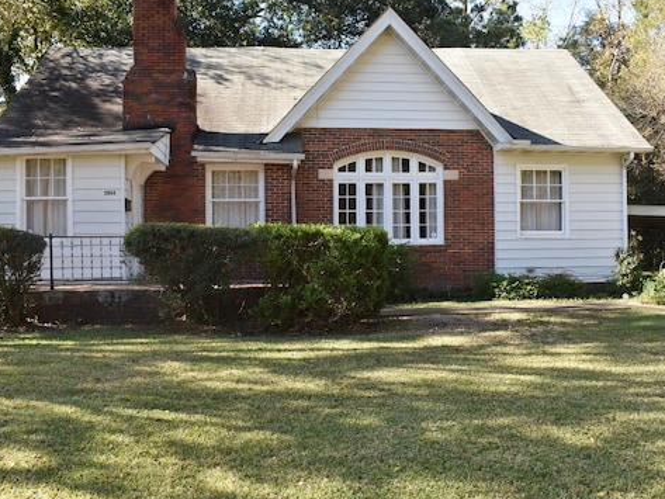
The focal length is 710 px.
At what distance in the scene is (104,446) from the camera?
480cm

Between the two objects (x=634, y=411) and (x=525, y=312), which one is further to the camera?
(x=525, y=312)

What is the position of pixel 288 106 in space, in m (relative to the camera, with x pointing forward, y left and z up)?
(16.08, 0.99, 3.26)

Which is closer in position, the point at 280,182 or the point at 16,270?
the point at 16,270

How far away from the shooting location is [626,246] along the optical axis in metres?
15.9

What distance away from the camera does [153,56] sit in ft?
47.7

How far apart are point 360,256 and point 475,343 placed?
2.04m

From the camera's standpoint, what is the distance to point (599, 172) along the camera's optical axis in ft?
51.9

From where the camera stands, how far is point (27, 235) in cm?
1000

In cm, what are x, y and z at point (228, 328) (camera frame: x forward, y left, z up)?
(1041, 153, -116)

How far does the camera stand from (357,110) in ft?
48.8

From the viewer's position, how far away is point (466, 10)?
120 feet

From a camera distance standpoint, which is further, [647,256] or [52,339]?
[647,256]

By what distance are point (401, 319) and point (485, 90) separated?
7.97m

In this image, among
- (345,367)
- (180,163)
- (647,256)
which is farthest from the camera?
(647,256)

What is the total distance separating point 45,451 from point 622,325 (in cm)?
873

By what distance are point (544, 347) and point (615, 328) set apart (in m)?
2.07

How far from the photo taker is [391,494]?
4.09 meters

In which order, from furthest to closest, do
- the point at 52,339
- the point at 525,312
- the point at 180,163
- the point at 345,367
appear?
1. the point at 180,163
2. the point at 525,312
3. the point at 52,339
4. the point at 345,367

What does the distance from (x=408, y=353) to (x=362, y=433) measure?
340 centimetres

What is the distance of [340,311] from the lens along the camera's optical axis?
10.2 m

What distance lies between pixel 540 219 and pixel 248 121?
6.82 meters

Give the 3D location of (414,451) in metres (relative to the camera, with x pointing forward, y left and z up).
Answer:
(4.78, -0.55, -1.36)
